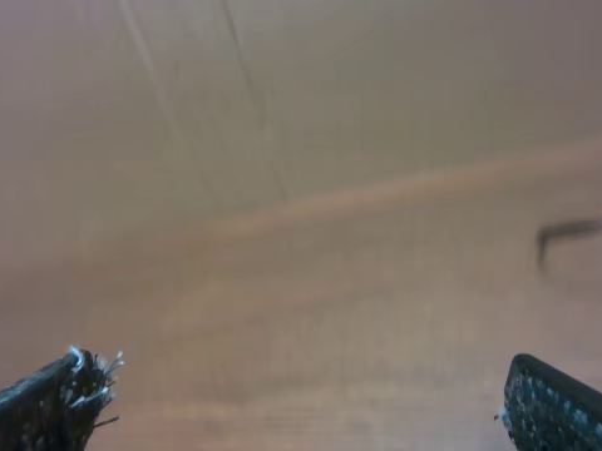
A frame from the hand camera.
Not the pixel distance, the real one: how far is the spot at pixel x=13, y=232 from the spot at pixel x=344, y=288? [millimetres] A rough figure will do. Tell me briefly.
Estimated: 683 millimetres.
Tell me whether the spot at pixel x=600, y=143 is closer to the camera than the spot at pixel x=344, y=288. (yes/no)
No
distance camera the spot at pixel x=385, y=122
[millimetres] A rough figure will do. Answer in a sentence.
It's about 574 millimetres away.
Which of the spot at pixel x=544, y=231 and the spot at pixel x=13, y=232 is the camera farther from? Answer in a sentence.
The spot at pixel x=13, y=232 is the farther one.
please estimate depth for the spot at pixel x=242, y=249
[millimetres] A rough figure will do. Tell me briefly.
About 551 millimetres.
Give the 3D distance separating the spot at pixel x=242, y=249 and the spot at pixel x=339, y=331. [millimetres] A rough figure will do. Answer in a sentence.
The distance is about 231 millimetres.
